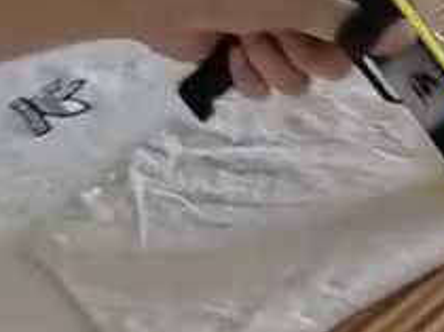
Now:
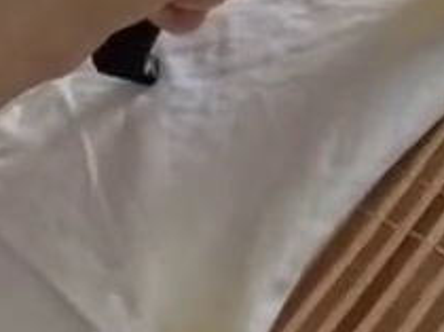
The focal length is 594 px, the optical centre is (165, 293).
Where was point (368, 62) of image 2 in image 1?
[375, 229]
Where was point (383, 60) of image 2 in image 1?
[386, 230]
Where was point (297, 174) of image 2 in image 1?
[304, 295]
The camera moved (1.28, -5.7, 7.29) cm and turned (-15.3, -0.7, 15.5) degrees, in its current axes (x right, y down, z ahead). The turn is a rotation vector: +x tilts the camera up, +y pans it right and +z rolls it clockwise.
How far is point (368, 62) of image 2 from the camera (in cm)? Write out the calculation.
In image 1: (375, 229)
Lens distortion: too large to triangulate
Estimated depth ≈ 24.8 cm
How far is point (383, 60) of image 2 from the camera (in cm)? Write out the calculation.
In image 1: (386, 230)
Lens distortion: too large to triangulate
Estimated depth ≈ 24.5 cm
